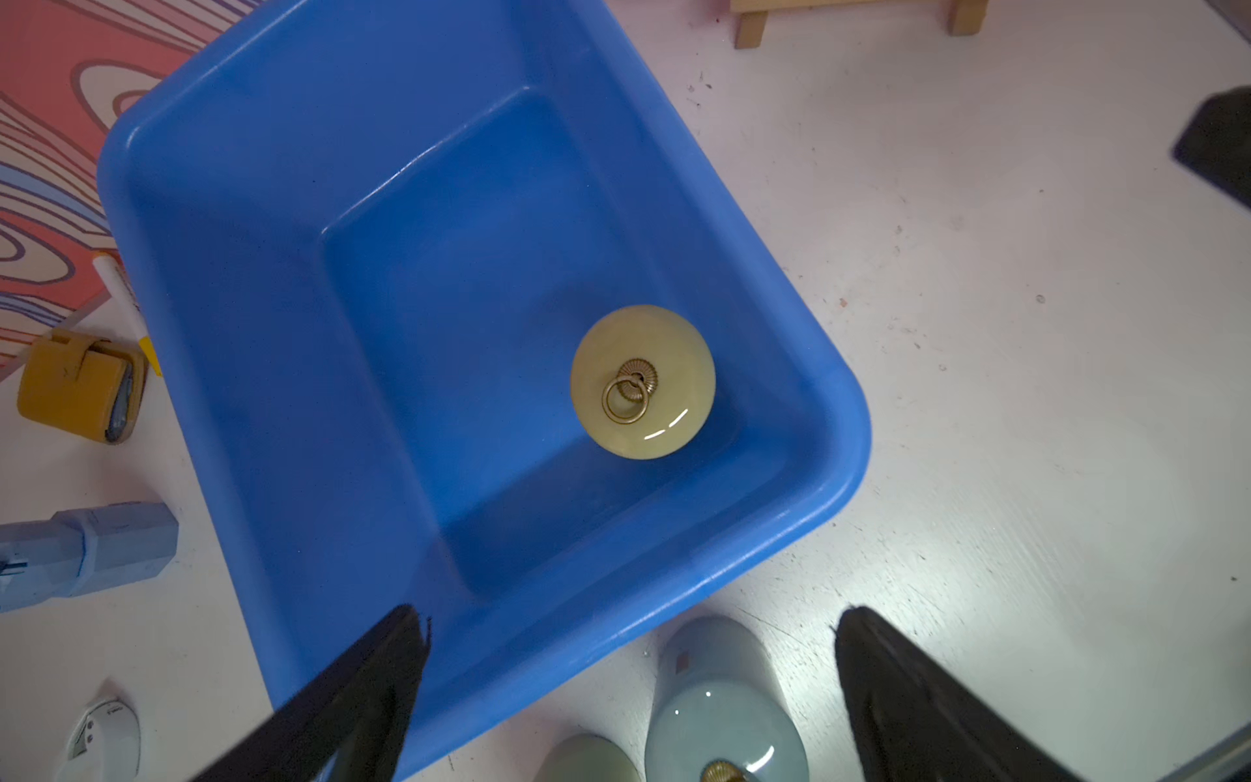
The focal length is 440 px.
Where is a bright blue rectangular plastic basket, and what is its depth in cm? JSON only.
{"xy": [401, 186], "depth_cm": 37.7}
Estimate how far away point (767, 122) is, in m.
0.338
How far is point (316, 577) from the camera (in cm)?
24.3
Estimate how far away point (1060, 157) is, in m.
0.304
